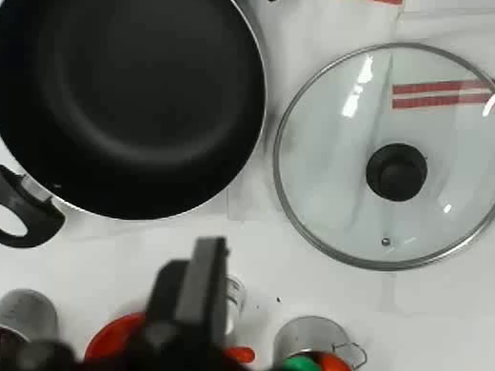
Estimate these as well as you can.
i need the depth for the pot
697 millimetres

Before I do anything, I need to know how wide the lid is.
250 millimetres

